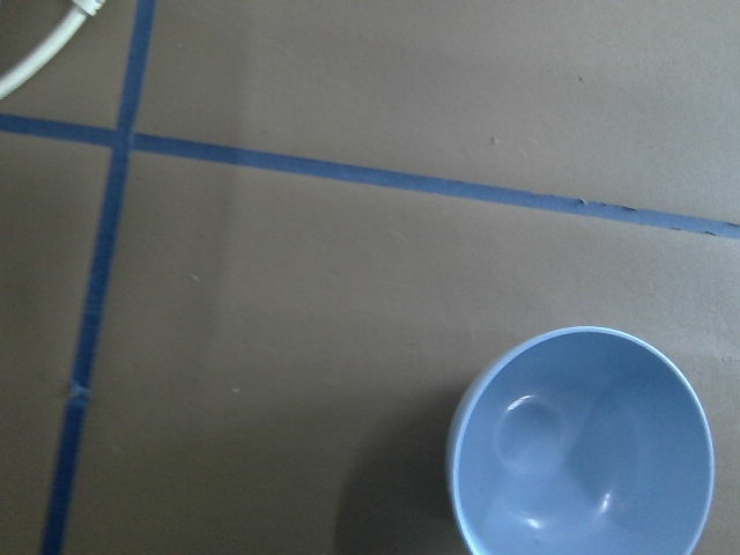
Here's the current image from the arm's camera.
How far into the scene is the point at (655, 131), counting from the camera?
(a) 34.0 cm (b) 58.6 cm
(a)
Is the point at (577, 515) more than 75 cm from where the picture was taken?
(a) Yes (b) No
(b)
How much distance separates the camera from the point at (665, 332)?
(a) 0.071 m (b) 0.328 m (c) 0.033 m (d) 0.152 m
(b)
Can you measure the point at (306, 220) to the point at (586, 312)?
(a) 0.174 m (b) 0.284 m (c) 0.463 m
(a)
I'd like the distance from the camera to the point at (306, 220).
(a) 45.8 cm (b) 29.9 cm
(b)
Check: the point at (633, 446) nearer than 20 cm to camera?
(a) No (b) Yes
(a)
